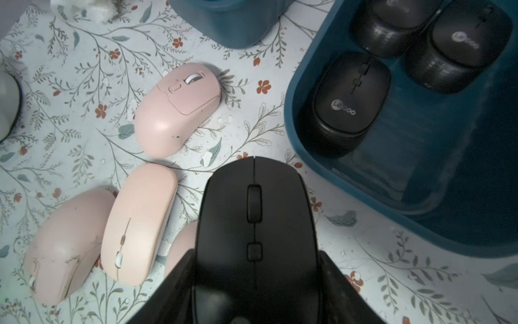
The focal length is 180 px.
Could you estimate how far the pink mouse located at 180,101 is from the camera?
7.1 inches
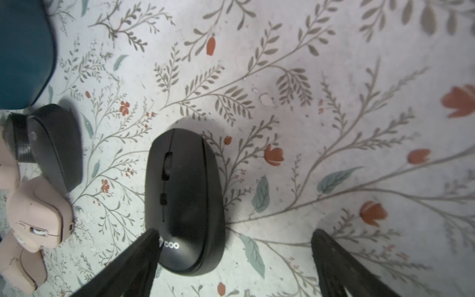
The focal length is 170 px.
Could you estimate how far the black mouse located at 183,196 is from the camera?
4.1 inches
